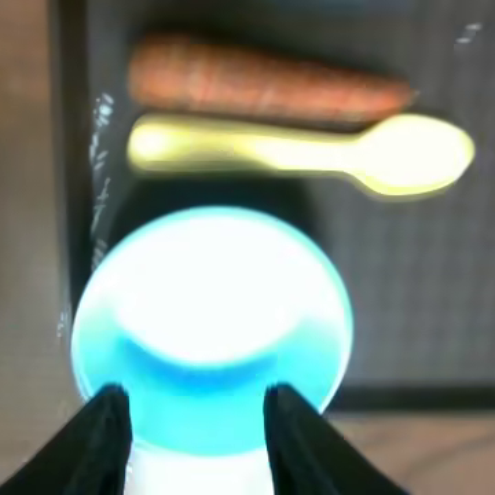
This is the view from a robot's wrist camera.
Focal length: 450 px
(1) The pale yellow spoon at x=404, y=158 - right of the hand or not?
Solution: yep
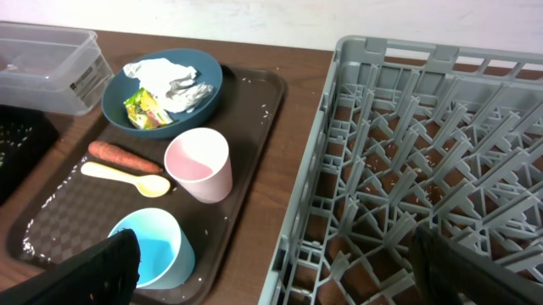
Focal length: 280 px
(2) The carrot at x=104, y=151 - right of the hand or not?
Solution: nope
